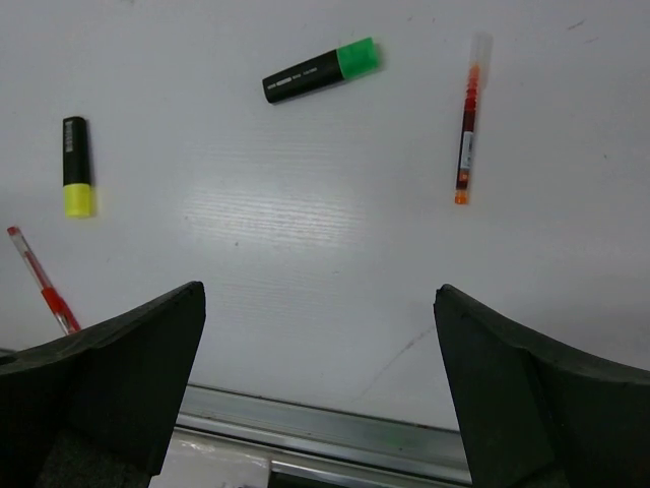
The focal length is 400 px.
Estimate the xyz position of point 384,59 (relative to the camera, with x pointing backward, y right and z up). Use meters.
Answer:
(-0.345, 0.044, 0.158)

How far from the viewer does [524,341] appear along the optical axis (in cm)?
9.0

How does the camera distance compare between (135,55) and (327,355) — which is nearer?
(327,355)

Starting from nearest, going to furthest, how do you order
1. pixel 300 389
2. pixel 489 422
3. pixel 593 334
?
pixel 489 422 → pixel 593 334 → pixel 300 389

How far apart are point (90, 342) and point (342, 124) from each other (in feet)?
0.980

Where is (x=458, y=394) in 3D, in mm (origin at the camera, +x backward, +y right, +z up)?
(-121, 38, -47)

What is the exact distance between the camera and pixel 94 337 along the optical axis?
9.2cm

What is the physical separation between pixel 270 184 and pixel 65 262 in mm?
245

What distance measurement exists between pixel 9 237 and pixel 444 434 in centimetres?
49.4

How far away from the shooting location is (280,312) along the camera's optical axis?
1.187 ft

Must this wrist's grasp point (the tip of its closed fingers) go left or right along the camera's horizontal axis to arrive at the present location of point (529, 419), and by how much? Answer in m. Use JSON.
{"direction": "right", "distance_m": 0.044}

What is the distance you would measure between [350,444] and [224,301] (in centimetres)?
17.2

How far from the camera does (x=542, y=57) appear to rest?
0.315 m

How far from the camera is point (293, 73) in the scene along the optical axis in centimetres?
35.1

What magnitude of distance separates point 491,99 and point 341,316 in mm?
220

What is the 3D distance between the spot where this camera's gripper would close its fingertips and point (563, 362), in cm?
8.9

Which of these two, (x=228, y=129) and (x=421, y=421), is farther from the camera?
(x=228, y=129)

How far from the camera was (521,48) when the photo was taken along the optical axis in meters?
0.319

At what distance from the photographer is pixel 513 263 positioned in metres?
0.317

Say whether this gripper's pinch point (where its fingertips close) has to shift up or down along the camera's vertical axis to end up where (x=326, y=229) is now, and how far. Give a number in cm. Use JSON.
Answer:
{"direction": "up", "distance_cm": 3.0}

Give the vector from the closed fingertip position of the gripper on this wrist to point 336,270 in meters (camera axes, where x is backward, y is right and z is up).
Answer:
(-0.201, 0.008, -0.007)

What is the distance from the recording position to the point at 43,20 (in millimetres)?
435

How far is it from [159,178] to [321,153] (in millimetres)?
167

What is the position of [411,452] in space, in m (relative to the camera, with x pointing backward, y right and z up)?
(-0.337, 0.066, -0.180)

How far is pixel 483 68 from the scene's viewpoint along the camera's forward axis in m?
0.325

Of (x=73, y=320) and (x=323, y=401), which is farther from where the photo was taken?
(x=73, y=320)

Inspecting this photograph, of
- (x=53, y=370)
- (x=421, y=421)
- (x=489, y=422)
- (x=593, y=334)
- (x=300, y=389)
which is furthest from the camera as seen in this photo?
(x=300, y=389)
